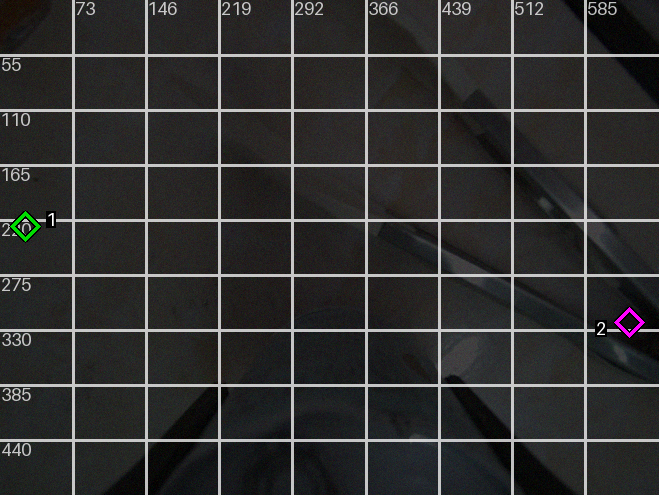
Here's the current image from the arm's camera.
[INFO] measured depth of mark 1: 5.2in
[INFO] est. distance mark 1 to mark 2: 10.5in
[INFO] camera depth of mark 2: 4.3in
